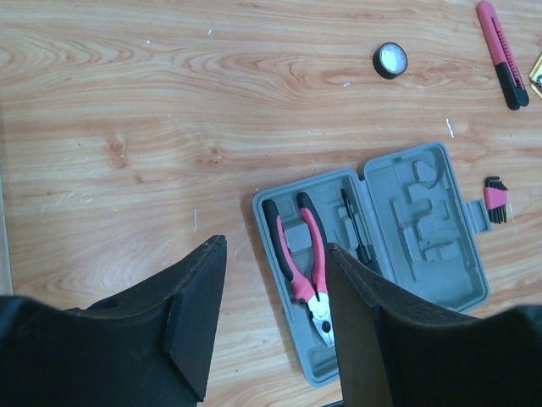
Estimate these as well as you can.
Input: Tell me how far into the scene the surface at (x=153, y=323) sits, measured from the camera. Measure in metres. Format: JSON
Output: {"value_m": 0.064}
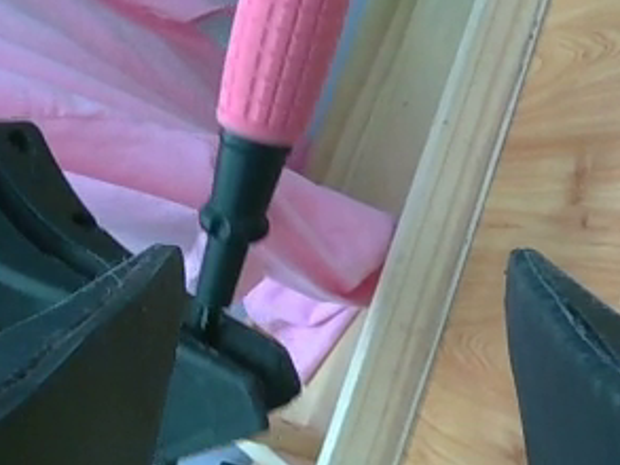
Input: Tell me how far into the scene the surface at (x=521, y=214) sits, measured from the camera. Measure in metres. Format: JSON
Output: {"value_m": 0.546}
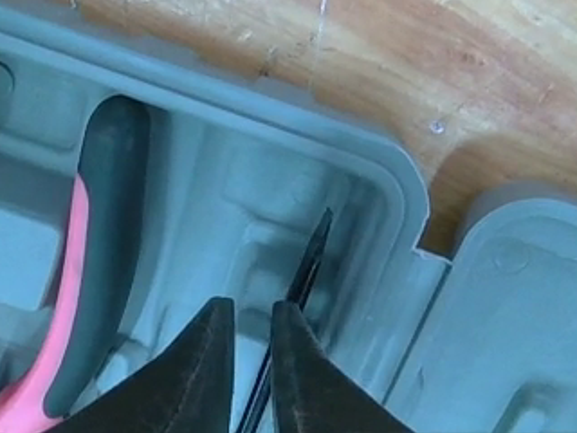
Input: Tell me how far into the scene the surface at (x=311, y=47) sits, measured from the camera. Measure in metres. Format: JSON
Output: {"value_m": 0.152}
